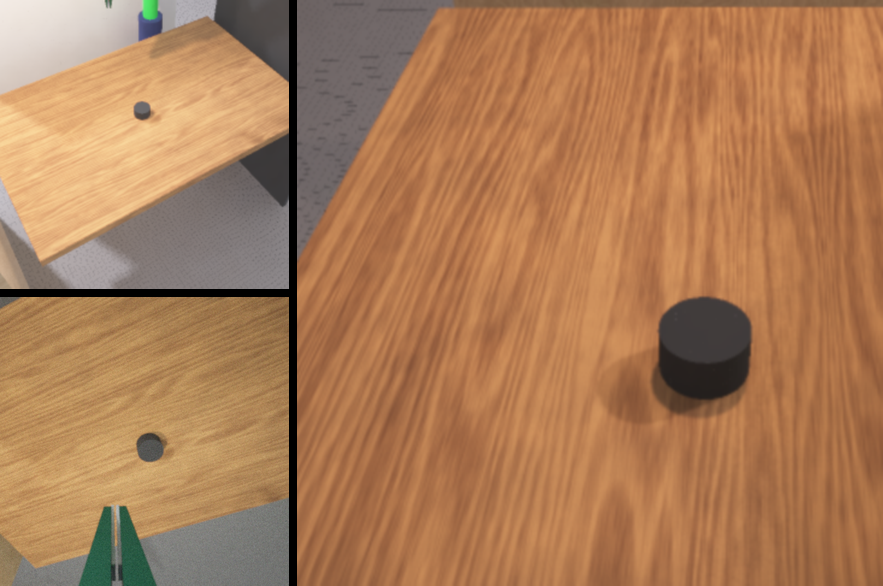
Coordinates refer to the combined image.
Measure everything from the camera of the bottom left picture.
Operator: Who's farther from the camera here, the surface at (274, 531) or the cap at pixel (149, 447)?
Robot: the surface at (274, 531)
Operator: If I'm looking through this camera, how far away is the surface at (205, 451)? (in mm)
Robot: approximately 457 mm
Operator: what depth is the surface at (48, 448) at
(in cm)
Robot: approximately 40.8 cm
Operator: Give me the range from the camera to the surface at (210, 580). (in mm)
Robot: approximately 1822 mm
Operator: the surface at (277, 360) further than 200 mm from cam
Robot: yes
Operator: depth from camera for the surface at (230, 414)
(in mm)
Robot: approximately 423 mm
